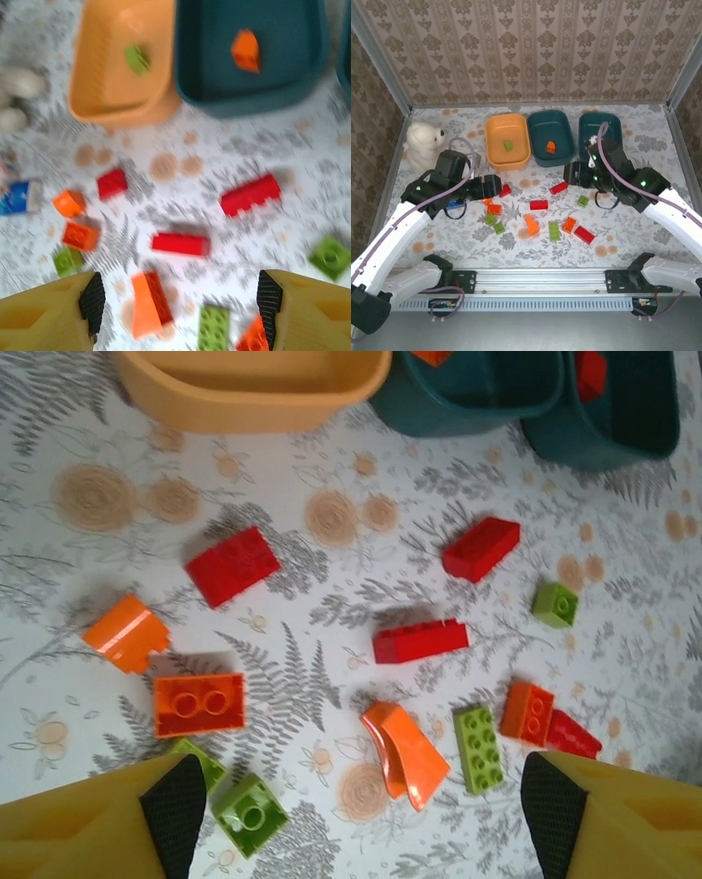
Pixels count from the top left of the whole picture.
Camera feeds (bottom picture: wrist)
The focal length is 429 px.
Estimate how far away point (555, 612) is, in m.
0.38
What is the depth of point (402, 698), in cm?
32.1
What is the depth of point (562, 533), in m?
0.42
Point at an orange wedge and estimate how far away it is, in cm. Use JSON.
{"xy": [406, 753], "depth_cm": 28.2}
